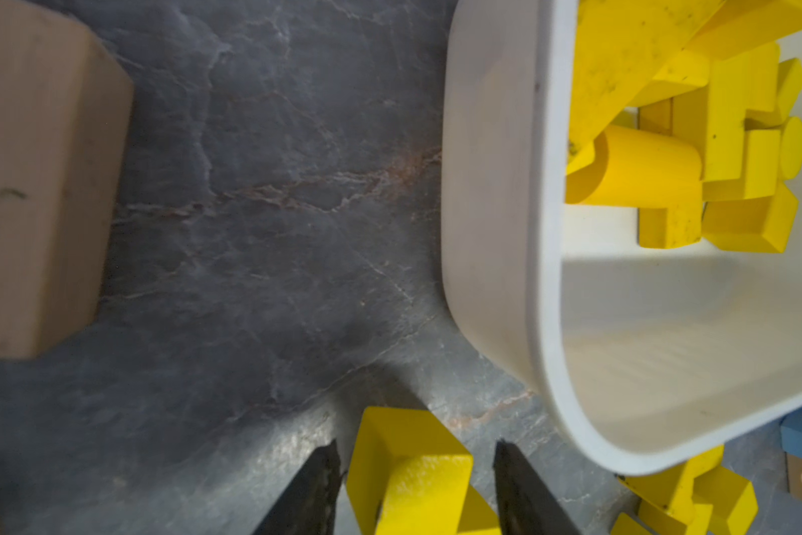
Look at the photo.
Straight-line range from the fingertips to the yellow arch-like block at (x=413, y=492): 1.4cm.
